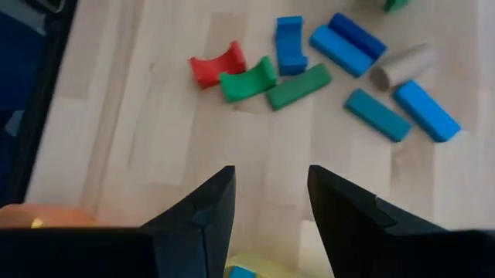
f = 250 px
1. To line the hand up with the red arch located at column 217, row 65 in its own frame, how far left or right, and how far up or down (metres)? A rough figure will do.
Go 0.05 m left and 0.03 m up.
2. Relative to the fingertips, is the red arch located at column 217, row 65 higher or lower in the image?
The red arch located at column 217, row 65 is higher in the image.
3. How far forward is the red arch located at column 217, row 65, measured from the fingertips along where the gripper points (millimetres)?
Roughly 215 mm.
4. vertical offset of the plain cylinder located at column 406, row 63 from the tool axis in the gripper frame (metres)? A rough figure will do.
Move the gripper 0.04 m up.
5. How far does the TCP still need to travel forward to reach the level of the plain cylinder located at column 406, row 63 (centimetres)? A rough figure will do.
Looks like 19 cm.
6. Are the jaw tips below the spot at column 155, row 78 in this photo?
Yes.
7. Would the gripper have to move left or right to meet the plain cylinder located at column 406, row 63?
Confirmed: right.
